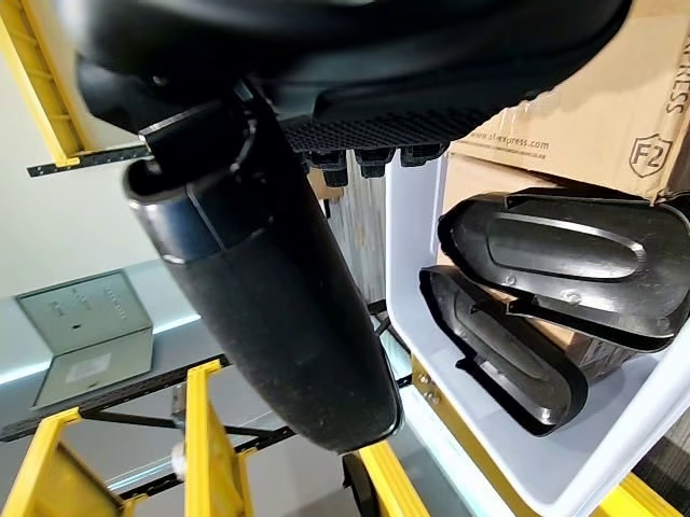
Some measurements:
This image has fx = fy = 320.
The z-distance from the camera to the spot at pixel <633, 261> is 263 millimeters.
The z-distance from the camera to the spot at pixel <536, 422> is 434 millimeters.
The z-distance from the camera to the spot at pixel <392, 116> is 63 millimeters.
The z-distance from the camera to the spot at pixel <459, 150> is 391 millimeters.
The z-distance from the camera to the spot at pixel <551, 330> is 400 millimeters.
The z-distance from the camera to the spot at pixel <528, 204> is 346 millimeters.
The distance between the lens and the spot at pixel <577, 259> is 308 millimeters.
